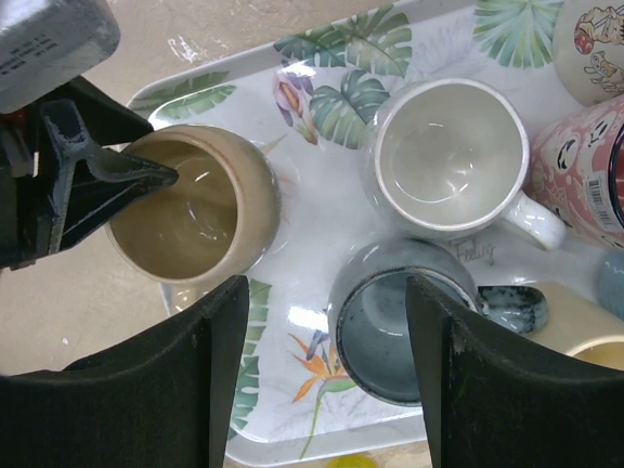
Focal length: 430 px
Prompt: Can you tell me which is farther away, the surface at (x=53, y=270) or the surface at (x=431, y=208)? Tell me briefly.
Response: Farther: the surface at (x=53, y=270)

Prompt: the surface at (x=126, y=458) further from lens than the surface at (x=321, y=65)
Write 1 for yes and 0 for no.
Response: 0

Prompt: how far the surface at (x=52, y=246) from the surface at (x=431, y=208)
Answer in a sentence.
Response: It comes to 22.1 cm.

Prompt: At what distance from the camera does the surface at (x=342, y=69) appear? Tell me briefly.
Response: Maybe 30.3 cm.

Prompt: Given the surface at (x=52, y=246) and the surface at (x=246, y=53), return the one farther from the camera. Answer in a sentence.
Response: The surface at (x=246, y=53) is deeper.

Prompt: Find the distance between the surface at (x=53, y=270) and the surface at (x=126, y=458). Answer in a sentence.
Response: The distance is about 34.9 cm.

